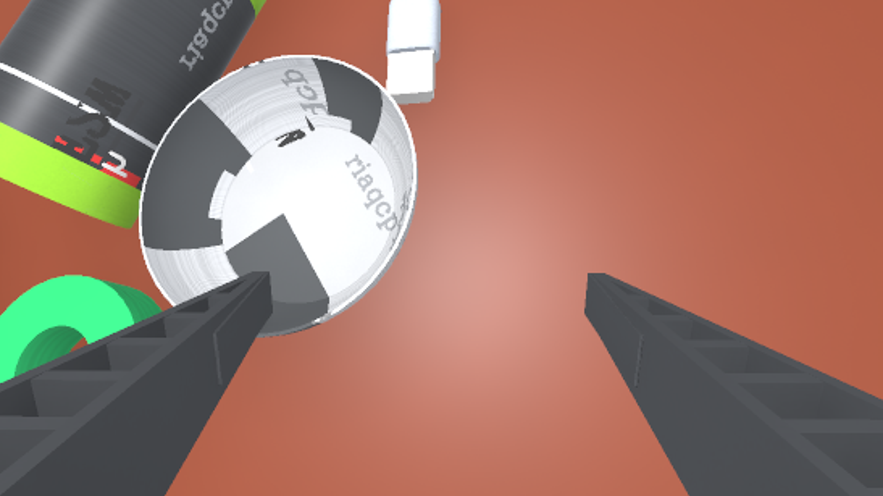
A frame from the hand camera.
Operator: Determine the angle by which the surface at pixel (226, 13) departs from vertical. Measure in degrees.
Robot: 1 degree
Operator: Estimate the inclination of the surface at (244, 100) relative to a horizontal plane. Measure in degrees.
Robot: 66 degrees
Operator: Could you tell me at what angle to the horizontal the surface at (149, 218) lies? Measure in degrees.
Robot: 78 degrees
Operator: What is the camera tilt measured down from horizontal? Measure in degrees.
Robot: 72 degrees
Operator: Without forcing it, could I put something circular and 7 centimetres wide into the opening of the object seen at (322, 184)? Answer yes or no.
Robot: Yes
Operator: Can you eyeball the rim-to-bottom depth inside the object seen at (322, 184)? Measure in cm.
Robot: 3 centimetres
